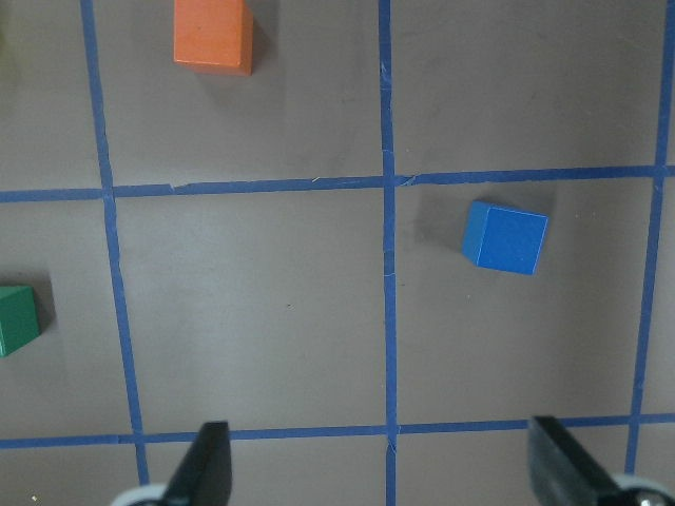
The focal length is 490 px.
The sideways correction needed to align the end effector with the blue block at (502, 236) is 11.6 cm to the right.
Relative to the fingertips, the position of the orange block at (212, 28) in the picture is higher.
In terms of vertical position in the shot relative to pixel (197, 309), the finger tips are further down.
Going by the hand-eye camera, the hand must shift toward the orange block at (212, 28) up.
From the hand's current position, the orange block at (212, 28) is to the left.
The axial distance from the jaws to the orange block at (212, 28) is 21.6 cm.
